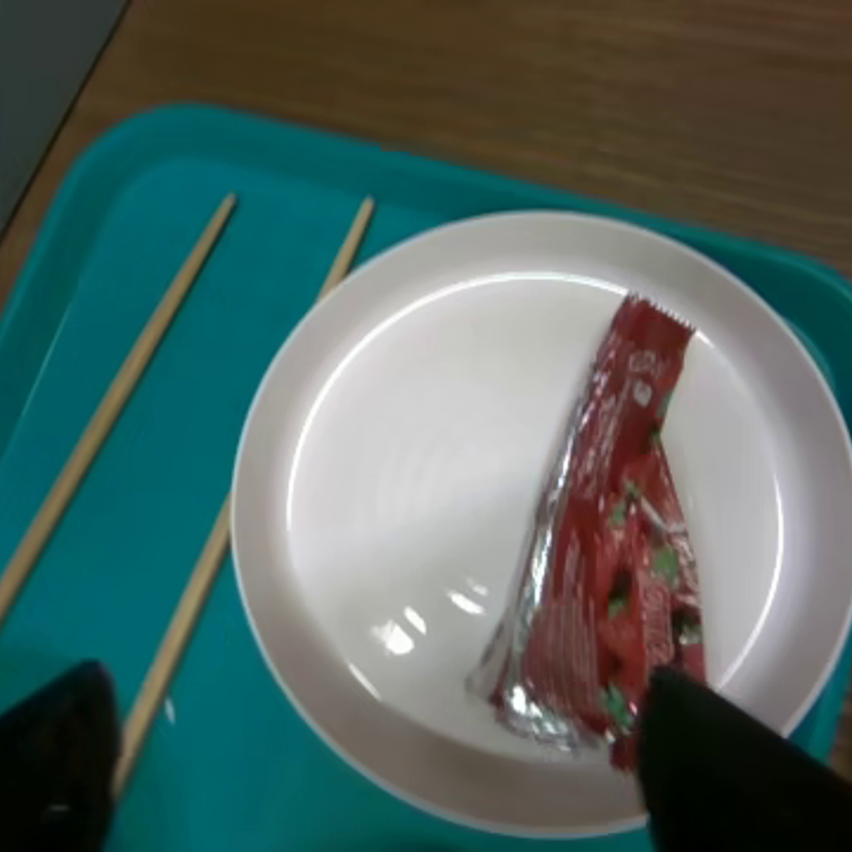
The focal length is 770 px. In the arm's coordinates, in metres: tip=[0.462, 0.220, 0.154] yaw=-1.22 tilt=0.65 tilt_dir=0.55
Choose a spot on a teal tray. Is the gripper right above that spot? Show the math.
Teal tray: at (242, 784)
Going straight down, the gripper lands at: (449, 632)
Offset right in the picture: about -0.068 m
Offset up in the picture: about -0.050 m
Picture right, in the arm's axes = (cos(yaw), sin(yaw)) = (cos(-1.22), sin(-1.22)) = (0.344, -0.939)
Picture up, in the arm's axes = (-sin(yaw), cos(yaw)) = (0.939, 0.344)
Move = offset right * picture right + offset up * picture up = -0.068 * (0.344, -0.939) + (-0.050) * (0.939, 0.344) = (-0.070, 0.047) m
Target = tip + move = (0.462, 0.220) + (-0.070, 0.047) = (0.392, 0.267) m
Length of the move = sqrt((-0.070)^2 + 0.047^2) = 0.084 m
Lined up (within 0.02 m)? 0.084 >= 0.02, so no
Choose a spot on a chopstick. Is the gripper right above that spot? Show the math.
Chopstick: at (100, 427)
Going straight down, the gripper lands at: (449, 632)
Offset right in the picture: about -0.126 m
Offset up in the picture: about 0.069 m
Picture right, in the arm's axes = (cos(yaw), sin(yaw)) = (cos(-1.22), sin(-1.22)) = (0.344, -0.939)
Picture up, in the arm's axes = (-sin(yaw), cos(yaw)) = (0.939, 0.344)
Move = offset right * picture right + offset up * picture up = -0.126 * (0.344, -0.939) + 0.069 * (0.939, 0.344) = (0.021, 0.142) m
Target = tip + move = (0.462, 0.220) + (0.021, 0.142) = (0.483, 0.362) m
Length of the move = sqrt(0.021^2 + 0.142^2) = 0.144 m
Lined up (within 0.02 m)? 0.144 >= 0.02, so no
